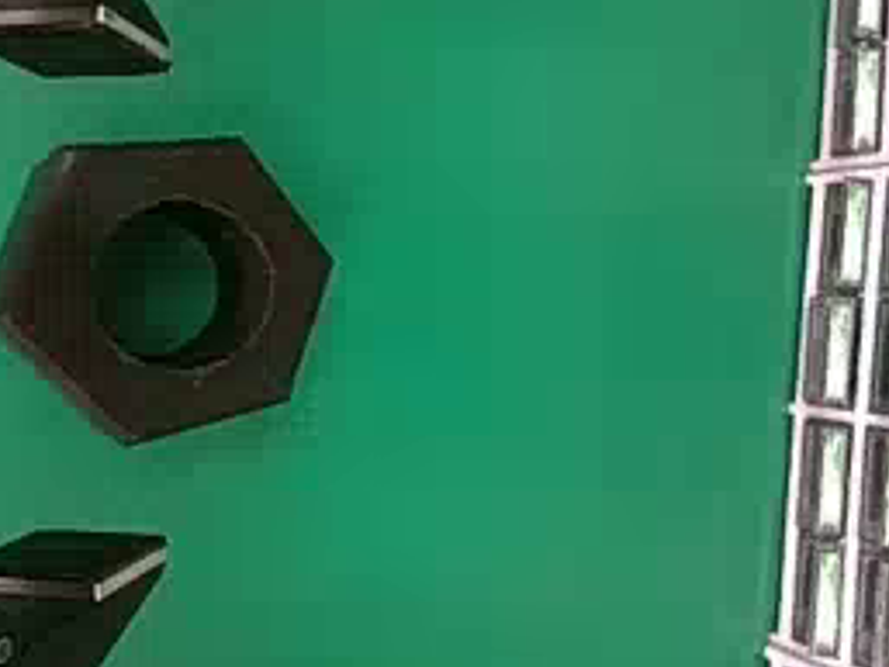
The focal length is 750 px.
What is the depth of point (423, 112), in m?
0.341
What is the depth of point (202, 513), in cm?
28.5
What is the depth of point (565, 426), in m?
0.397
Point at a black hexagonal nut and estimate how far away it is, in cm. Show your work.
Position in the image: (202, 184)
Edge pixels: (44, 167), (289, 391)
Apparent span = √((289 - 44)² + (391 - 167)²) = 332 px
Physical span ≈ 9.3 cm
Distance from the camera = focal length × physical span / apparent span = 750 × 9.3 / 332 = 21.0 cm
